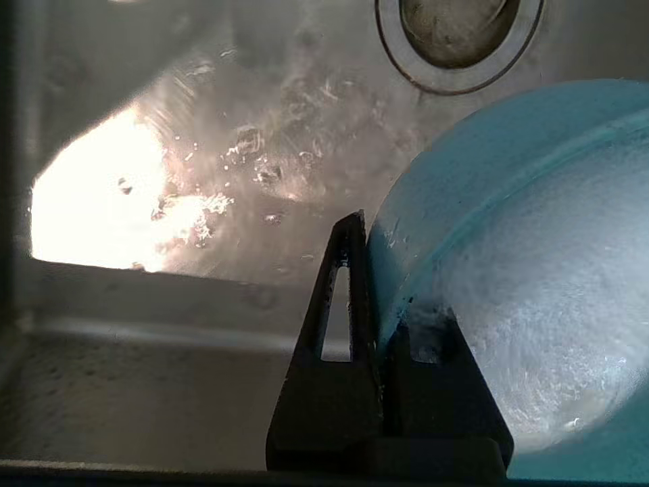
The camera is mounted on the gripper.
Input: How far into the scene is the drain near [455, 34], counting from the camera? No need to be exact.
Output: 29 centimeters.
Input: How much more remote from the camera is the point at [249, 312] than the point at [193, 458]? No need to be exact.
Output: 8 centimeters.
Input: How far is the point at [127, 318] to the drain near [455, 34]? No need to be exact.
Output: 29 centimeters.
Input: Camera distance of the point at [421, 129]? No need to be exact.
Output: 30 centimeters.
Input: Can you tell how far the point at [363, 199] is from the camera? No need to be exact.
Output: 31 centimeters.
Input: Based on this photo, what's the distance between the point at [421, 129] and the point at [249, 312]? No need to be exact.
Output: 18 centimeters.
